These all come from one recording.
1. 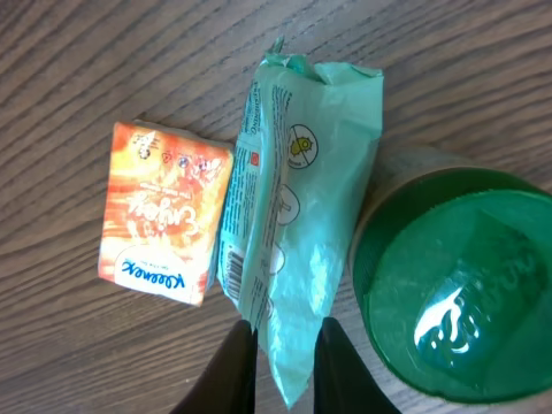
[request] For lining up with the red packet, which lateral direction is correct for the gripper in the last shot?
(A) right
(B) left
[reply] (B)
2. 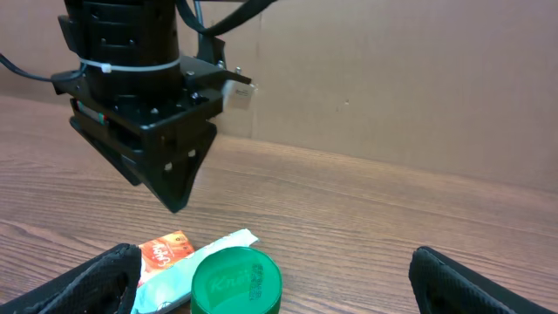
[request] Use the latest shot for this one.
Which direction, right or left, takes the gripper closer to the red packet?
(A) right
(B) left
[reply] (B)
